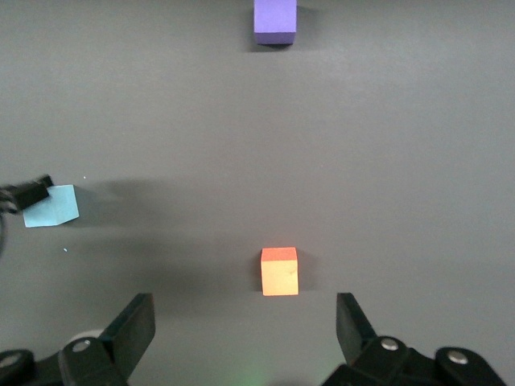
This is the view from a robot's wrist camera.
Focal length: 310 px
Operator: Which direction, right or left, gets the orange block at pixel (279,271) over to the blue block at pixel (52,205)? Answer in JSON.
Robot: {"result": "left"}
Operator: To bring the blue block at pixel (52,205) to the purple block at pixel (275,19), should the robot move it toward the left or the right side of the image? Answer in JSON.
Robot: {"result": "right"}
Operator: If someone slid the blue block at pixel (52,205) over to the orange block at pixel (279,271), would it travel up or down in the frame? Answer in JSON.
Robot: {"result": "down"}
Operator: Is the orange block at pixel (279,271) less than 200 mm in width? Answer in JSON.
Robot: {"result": true}
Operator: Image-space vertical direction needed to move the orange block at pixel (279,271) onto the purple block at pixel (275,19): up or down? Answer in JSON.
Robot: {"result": "up"}
